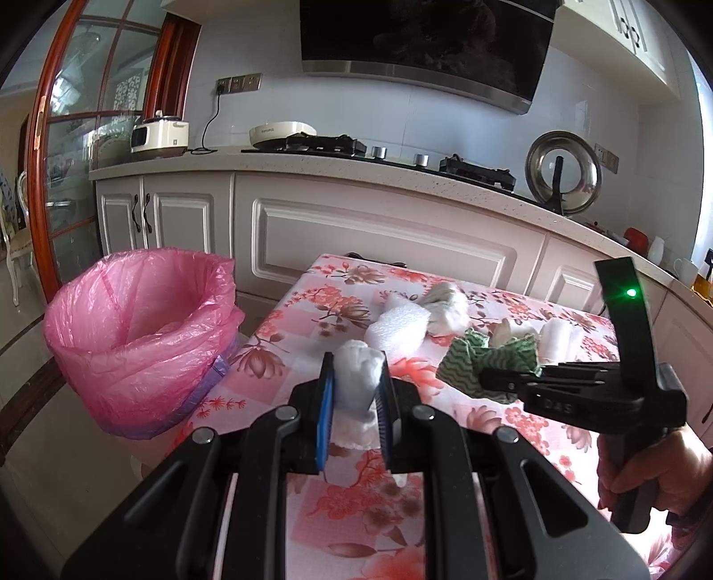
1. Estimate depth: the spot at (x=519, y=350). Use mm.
The distance between the lens and the spot at (x=519, y=350) is 199 mm.
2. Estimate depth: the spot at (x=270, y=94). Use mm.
The distance between the lens and the spot at (x=270, y=94) is 938 mm.
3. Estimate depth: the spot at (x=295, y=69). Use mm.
The distance between the lens and the spot at (x=295, y=69) is 871 mm.
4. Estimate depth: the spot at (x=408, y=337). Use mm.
The distance between the lens and the spot at (x=408, y=337) is 277 mm.
